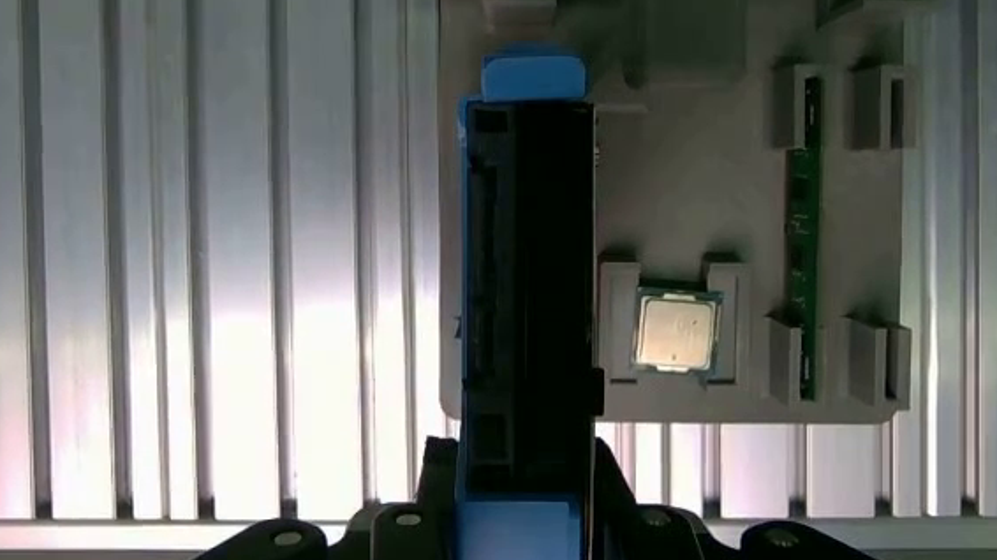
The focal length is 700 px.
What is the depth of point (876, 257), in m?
0.313
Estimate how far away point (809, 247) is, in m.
0.293
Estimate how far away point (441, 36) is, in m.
0.317
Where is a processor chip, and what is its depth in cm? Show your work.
Position in the image: (675, 340)
Endpoints: (637, 328), (716, 336)
Apparent span = √((716 − 637)² + (336 − 328)²) = 79 px
Real span ≈ 3.5 cm
Distance from the camera = focal length × real span / apparent span = 700 × 3.5 / 79 = 31.0 cm
